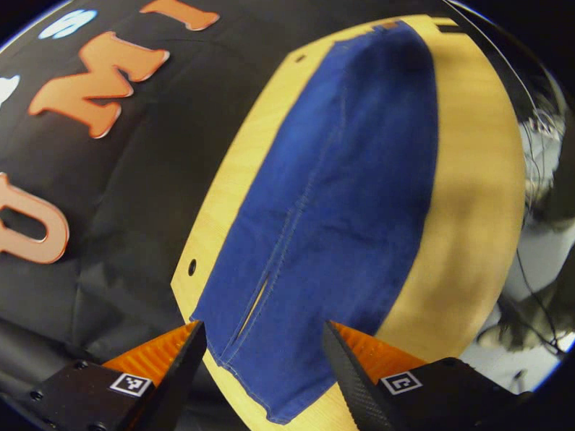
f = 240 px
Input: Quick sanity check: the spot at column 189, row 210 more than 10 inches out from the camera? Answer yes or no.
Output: Yes
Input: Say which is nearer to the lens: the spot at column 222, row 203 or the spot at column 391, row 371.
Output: The spot at column 391, row 371
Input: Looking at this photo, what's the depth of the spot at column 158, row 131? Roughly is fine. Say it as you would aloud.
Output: Twenty-one inches
